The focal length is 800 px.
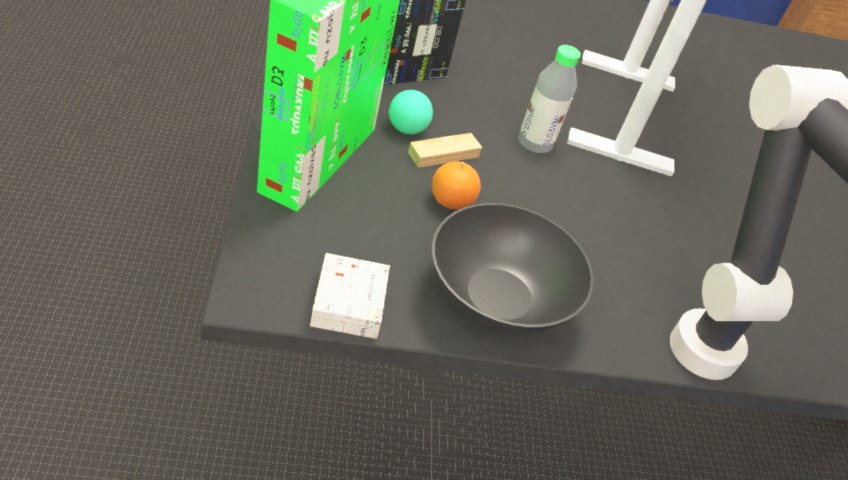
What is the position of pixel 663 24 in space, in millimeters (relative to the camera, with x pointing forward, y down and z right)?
(1512, -408, 454)

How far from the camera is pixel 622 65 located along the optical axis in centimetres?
134.6

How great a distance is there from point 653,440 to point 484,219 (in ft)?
3.477

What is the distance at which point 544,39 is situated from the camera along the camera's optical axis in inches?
54.43

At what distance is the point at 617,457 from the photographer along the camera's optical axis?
1.748 m

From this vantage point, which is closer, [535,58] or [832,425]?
[535,58]

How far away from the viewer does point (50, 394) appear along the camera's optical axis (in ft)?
5.205

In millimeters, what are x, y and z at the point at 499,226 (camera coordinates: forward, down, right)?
(971, -16, 92)

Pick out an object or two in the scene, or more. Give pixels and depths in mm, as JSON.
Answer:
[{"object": "bottle", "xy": [550, 102], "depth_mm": 1090}, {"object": "ball", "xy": [410, 112], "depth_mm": 1077}]

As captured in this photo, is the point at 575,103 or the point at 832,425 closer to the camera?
the point at 575,103

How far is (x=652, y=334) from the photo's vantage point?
94.6 centimetres

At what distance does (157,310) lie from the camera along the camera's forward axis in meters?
1.777

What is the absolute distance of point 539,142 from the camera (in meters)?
1.138

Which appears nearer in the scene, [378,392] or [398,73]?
[398,73]

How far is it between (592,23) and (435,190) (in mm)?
634

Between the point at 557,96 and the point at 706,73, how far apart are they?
0.470m

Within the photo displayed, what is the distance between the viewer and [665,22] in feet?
4.984

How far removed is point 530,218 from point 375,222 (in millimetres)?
190
